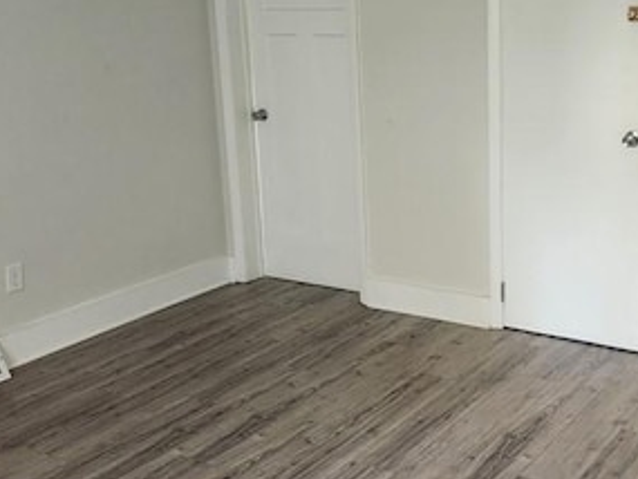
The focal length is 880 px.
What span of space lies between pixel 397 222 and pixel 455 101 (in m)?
0.72

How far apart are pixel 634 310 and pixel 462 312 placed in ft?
2.87

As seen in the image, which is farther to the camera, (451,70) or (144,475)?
(451,70)

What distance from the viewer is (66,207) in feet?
14.2

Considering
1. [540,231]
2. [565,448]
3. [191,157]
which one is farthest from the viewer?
[191,157]

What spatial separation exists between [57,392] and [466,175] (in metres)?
2.03

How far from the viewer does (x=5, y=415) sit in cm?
375

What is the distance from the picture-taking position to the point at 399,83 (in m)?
4.25

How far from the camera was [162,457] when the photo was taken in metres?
3.31

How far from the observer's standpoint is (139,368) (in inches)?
161

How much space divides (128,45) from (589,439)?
2886 mm

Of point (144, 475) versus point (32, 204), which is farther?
point (32, 204)

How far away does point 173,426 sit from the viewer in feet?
11.6

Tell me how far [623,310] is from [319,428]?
1.46 metres

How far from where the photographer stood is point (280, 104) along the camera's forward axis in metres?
4.93

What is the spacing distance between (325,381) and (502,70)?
5.18 ft

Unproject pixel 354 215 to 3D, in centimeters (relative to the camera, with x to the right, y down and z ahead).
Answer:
(20, -13, 476)

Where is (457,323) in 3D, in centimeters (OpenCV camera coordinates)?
(69, 41, 433)

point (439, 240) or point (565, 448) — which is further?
point (439, 240)

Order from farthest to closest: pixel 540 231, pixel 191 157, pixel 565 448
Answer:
pixel 191 157, pixel 540 231, pixel 565 448

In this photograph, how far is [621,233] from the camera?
12.2 ft

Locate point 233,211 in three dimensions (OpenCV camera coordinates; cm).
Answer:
(-47, -16, 510)

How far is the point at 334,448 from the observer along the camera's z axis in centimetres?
326
